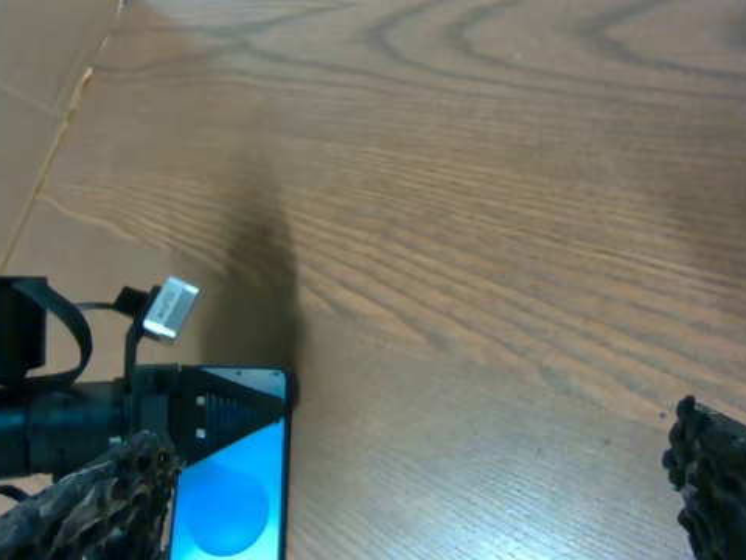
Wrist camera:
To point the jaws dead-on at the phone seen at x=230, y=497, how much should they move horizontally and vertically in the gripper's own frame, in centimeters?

left 12.7 centimeters / down 22.9 centimeters

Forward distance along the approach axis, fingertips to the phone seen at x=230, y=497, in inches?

7.7 inches

